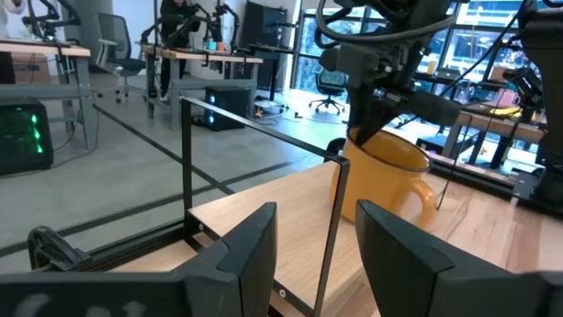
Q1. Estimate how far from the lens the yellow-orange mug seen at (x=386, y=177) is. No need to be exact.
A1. roughly 13 in

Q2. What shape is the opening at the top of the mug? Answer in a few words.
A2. Round

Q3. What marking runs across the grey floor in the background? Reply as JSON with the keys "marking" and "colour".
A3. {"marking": "straight lines", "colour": "black"}

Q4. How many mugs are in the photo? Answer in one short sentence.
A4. There is one mug.

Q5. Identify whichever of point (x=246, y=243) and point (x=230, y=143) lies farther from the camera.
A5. point (x=230, y=143)

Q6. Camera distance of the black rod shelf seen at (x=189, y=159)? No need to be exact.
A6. roughly 14 in

